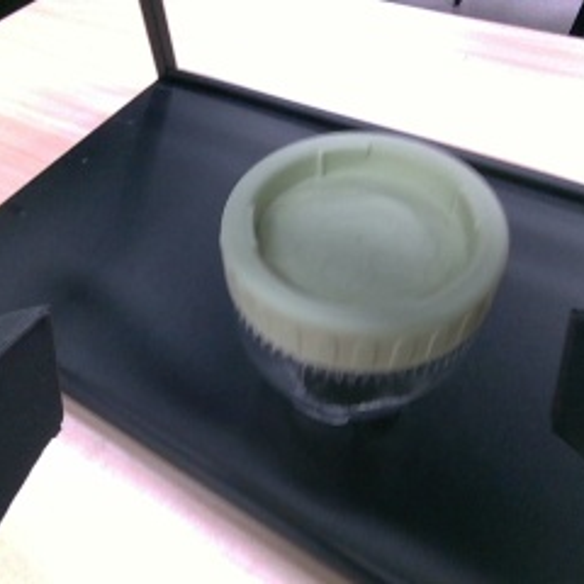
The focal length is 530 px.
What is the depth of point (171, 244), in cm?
24.8
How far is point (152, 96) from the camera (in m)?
0.323
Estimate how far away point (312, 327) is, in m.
0.132
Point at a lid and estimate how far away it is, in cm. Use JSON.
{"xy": [363, 242], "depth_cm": 15.4}
